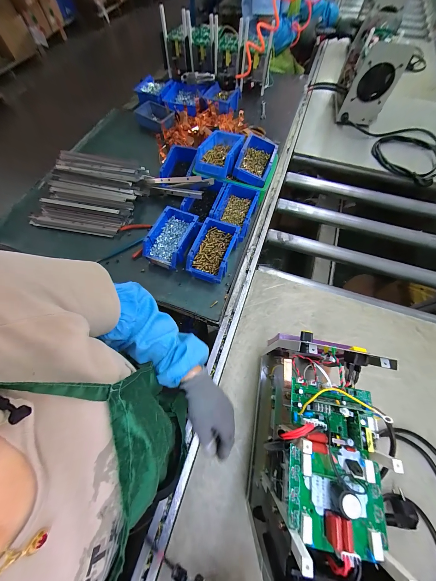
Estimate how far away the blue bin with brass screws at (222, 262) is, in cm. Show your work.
Opposite edges: (222, 221), (201, 279)
Actual size ≈ 17.2 cm
Size in pixels = √((222 - 201)² + (279 - 221)²) = 62 px
Focal length ≈ 200 px
Depth = focal length × actual size / size in pixels = 200 × 17.2 / 62 = 55.5 cm
